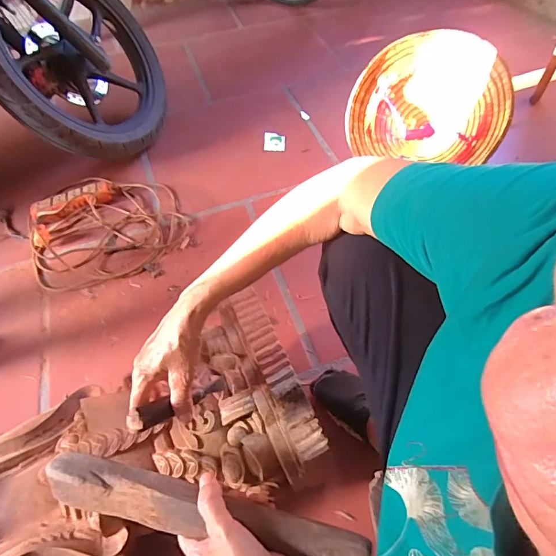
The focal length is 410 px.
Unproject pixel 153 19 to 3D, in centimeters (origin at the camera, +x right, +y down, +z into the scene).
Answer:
(-52.5, -110.2, 174.5)

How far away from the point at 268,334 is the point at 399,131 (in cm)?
84.9

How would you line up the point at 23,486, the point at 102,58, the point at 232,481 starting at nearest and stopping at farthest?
the point at 232,481 → the point at 23,486 → the point at 102,58

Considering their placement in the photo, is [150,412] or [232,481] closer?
[150,412]

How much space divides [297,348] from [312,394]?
118 millimetres

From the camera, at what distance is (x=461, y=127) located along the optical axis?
113.4 cm

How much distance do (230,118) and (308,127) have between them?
25.9 centimetres

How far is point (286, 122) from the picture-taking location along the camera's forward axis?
1.279 metres

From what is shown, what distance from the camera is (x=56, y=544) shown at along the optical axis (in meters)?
0.520

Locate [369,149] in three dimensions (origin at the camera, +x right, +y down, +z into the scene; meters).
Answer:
(0.266, -0.368, 1.145)

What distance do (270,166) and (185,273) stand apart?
41.1cm

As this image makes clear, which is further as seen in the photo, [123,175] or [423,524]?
[123,175]

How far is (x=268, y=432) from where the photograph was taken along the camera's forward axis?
0.529 m

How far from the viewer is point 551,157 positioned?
1.146 meters

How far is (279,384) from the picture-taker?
55.0cm

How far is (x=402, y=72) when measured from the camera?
3.641ft

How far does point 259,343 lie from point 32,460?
1.196 ft

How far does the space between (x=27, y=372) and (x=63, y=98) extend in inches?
27.08

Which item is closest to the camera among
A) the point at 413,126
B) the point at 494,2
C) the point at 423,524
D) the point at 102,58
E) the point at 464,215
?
the point at 464,215

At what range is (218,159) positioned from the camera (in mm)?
1182

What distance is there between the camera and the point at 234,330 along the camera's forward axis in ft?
2.036

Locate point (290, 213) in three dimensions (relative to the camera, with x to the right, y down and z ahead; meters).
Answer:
(0.015, -0.071, 0.443)

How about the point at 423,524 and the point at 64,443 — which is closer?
the point at 423,524
